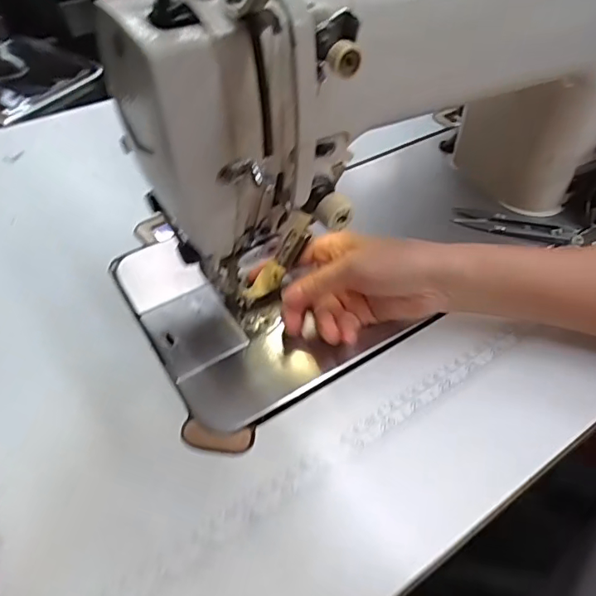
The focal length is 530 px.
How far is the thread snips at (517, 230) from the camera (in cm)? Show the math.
Opposite edges: (453, 216), (582, 240)
Physical size ≈ 11.4 cm
Size in pixels = √((582 - 453)² + (240 - 216)²) = 131 px
Distance = focal length · physical size / size in pixels = 530 · 11.4 / 131 = 46.1 cm
